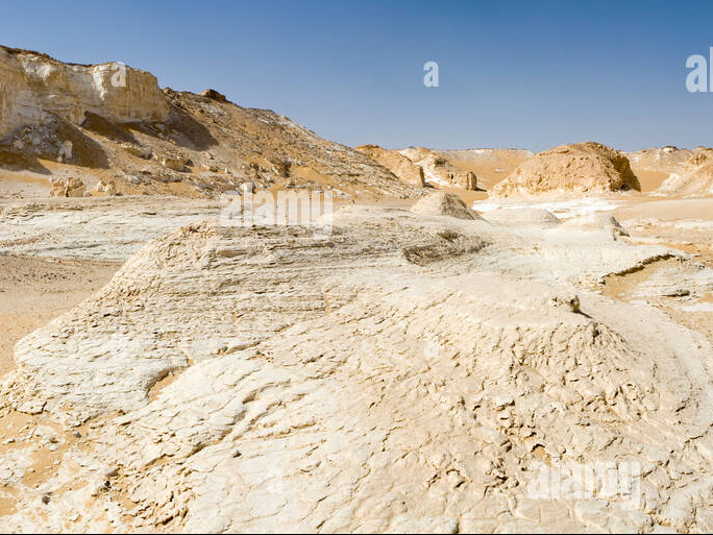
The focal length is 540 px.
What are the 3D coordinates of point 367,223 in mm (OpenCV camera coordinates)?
(85, -561, 7006)

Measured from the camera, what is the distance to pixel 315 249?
5.81 m

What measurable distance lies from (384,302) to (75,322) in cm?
291

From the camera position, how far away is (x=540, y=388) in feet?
12.4

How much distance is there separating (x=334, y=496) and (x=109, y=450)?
6.38 ft

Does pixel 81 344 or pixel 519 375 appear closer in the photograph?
pixel 519 375

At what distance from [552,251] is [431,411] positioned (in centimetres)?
758

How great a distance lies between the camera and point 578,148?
34.5m

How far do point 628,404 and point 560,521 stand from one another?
1.22 metres

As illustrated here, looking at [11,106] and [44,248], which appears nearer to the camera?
[44,248]

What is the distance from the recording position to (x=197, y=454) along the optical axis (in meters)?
3.55

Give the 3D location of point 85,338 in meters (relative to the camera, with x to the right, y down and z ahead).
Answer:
(-2.49, 0.65, 4.66)

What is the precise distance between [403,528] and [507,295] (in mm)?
2510

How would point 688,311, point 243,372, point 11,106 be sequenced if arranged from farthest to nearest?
point 11,106 → point 688,311 → point 243,372

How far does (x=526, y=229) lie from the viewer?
11.7m

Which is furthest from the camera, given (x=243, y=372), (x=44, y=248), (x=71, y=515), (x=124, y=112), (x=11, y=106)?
(x=124, y=112)

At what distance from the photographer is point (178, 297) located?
4.93 meters

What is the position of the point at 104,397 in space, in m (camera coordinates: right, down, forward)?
(-2.07, 1.07, 4.20)

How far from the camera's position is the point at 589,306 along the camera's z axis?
240 inches

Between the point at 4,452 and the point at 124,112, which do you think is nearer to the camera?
the point at 4,452

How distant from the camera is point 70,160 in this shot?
2939cm

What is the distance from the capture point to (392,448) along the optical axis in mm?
3284

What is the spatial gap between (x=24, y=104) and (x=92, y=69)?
21.0 ft
